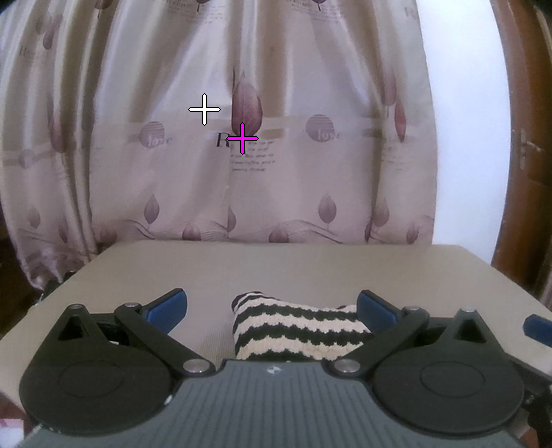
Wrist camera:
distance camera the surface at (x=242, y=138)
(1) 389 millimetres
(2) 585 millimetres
2
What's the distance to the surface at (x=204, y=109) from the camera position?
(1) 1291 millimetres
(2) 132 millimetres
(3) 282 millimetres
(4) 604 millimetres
4
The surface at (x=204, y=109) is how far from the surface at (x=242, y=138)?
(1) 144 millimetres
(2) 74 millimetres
1
